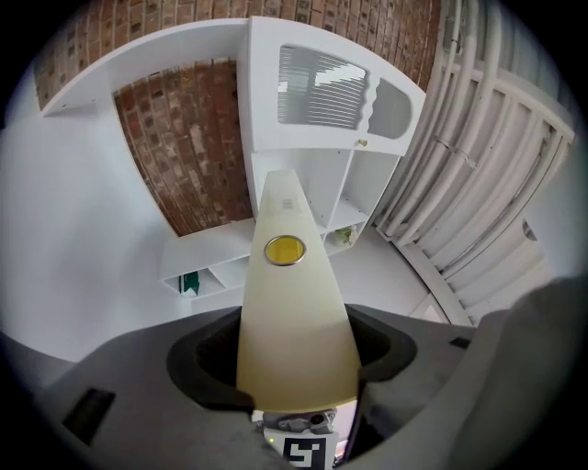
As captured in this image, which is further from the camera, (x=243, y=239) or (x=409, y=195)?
(x=409, y=195)

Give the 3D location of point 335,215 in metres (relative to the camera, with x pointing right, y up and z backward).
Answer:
(0.228, 0.110, -0.770)

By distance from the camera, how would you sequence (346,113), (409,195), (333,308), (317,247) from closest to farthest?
(333,308), (317,247), (346,113), (409,195)

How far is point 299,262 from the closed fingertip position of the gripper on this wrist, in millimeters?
30

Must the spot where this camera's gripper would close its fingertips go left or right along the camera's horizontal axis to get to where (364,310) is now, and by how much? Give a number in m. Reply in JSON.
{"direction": "right", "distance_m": 0.042}

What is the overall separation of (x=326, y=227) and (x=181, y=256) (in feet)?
2.327

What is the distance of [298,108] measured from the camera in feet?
0.827

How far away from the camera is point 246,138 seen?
330mm

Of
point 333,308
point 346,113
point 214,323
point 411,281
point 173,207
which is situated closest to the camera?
point 214,323

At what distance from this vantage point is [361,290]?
111.5 centimetres

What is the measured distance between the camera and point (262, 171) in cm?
57.6

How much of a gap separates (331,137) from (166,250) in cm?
83.3

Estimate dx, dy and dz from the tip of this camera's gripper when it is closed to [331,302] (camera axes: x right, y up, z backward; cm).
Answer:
(1.8, 0.3, 1.5)

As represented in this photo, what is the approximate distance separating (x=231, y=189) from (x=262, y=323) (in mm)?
696

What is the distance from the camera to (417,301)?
41.30 inches

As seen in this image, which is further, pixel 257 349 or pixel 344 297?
pixel 344 297

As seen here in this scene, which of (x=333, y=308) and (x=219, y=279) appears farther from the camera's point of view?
(x=219, y=279)

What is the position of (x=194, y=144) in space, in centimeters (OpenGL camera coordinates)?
(-40.4, 36.0, -42.6)

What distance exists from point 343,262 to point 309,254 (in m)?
1.270

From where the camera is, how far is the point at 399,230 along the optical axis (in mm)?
1266

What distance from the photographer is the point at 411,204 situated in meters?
0.997

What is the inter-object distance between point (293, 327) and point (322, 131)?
406mm

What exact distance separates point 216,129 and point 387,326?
0.693 metres

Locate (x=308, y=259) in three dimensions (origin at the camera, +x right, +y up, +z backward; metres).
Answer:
(0.011, -0.021, -0.116)

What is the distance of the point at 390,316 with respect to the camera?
2.84 inches

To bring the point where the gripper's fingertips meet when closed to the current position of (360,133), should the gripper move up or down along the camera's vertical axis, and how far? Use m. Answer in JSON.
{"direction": "up", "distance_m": 0.362}

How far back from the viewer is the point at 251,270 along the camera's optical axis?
114 millimetres
